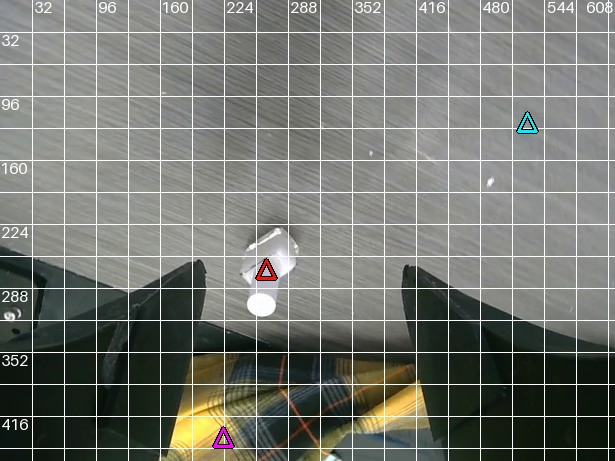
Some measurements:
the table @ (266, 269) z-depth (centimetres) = 22.2
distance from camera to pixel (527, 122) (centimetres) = 22.3
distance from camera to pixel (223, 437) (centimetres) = 25.4
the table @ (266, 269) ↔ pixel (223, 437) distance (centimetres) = 12.7
